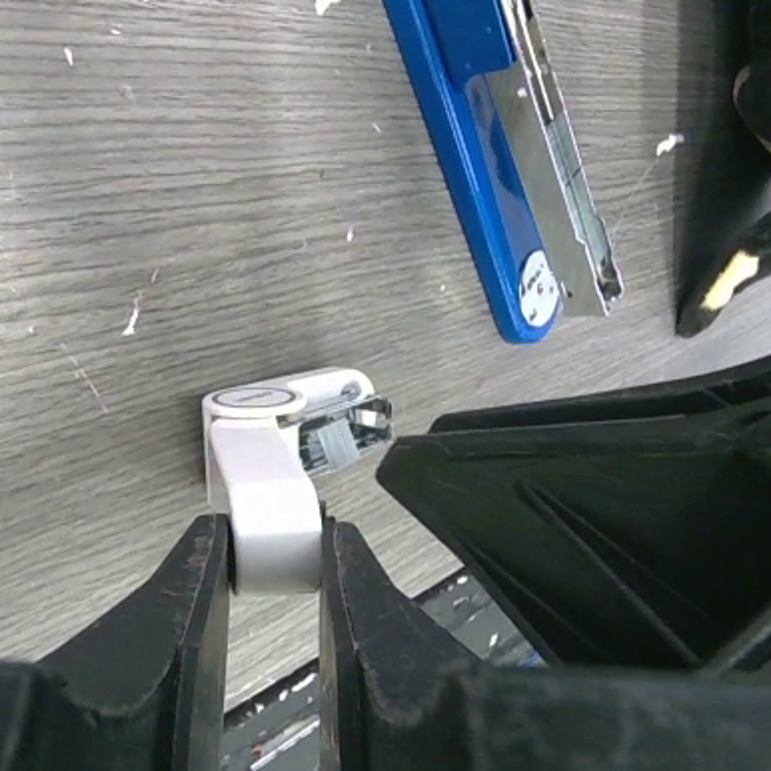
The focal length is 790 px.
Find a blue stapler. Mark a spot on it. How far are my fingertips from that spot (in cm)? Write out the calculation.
Where the fingertips would meet: at (266, 538), depth ~ 14.9 cm
Blue stapler: at (466, 26), depth ~ 22.3 cm
Ahead = object depth - fingertip depth = 22.3 - 14.9 = 7.4 cm
Right of the fingertips ~ 5.6 cm
Down from the fingertips ~ -13.8 cm
Distance = sqrt(ahead**2 + right**2 + down**2) = sqrt(7.4**2 + 5.6**2 + (-13.8)**2) = 16.6 cm
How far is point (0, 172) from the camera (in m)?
0.159
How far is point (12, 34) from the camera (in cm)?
15.6
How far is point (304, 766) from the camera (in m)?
0.254
